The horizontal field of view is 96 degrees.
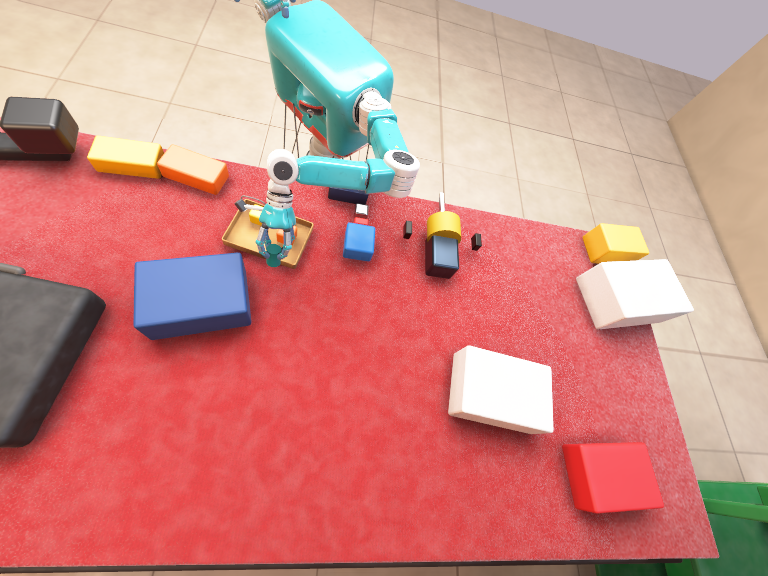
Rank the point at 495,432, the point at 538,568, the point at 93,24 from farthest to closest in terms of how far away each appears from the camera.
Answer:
the point at 93,24, the point at 538,568, the point at 495,432

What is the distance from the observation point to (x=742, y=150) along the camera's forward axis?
2.789 meters

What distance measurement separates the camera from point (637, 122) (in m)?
3.335

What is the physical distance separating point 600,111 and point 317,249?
347.3 centimetres

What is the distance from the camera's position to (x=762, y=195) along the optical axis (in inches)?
103.13

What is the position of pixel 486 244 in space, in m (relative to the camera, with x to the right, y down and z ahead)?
(0.366, -0.155, 1.248)

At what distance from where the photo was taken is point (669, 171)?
312.3 centimetres

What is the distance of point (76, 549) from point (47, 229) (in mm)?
763

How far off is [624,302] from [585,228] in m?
1.694

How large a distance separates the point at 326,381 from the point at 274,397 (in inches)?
5.32

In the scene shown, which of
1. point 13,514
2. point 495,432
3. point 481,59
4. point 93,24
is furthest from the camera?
point 481,59

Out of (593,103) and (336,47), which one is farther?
(593,103)

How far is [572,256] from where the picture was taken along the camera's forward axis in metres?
1.321

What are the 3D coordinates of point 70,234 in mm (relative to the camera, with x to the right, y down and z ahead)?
(-835, -142, 930)

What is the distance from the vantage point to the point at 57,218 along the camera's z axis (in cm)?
93.9

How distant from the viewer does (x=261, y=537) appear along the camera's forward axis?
763 mm

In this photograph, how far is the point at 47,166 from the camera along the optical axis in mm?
991

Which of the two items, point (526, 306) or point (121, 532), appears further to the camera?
point (526, 306)

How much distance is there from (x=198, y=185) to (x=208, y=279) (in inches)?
14.54

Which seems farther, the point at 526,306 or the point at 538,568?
the point at 538,568

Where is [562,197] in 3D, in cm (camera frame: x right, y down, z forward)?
(135.5, -68.7, 265.0)

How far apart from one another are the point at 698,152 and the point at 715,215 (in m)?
0.643

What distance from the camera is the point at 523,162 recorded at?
2711 millimetres
